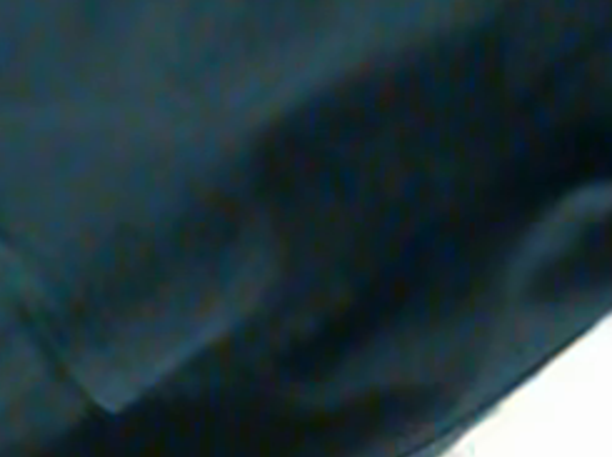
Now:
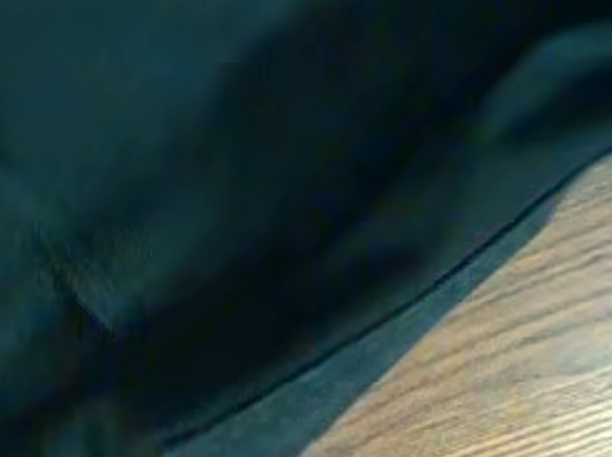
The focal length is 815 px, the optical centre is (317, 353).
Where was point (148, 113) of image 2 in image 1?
[150, 193]
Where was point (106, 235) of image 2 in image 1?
[97, 310]
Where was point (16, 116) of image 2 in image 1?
[9, 184]
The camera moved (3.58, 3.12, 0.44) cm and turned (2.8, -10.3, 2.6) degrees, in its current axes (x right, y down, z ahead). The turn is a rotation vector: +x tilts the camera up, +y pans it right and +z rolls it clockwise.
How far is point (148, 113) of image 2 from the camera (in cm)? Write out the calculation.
Match in image 1: (150, 193)
Lens distortion: small
With the camera's turn undone = (150, 193) rotated by (-2.8, 10.3, -2.6) degrees = (294, 241)
Disparity in x = 294 - 148 = 146 px
Pixels from centre = 294 - 317 = -23 px
Depth = (focal length * move right - pixels from centre * move ahead) / disparity = (815 * 3.58 - (-23) * 0.44) / 146 = (2917.7 - (-10.12)) / 146 = 2927.82 / 146 = 20.1 cm
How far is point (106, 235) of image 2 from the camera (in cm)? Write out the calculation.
Match in image 1: (97, 310)
Lens distortion: small
With the camera's turn undone = (97, 310) rotated by (-2.8, 10.3, -2.6) degrees = (248, 357)
Disparity in x = 248 - 106 = 142 px
Pixels from centre = 248 - 317 = -69 px
Depth = (focal length * move right - pixels from centre * move ahead) / disparity = (815 * 3.58 - (-69) * 0.44) / 142 = (2917.7 - (-30.36)) / 142 = 2948.06 / 142 = 20.8 cm
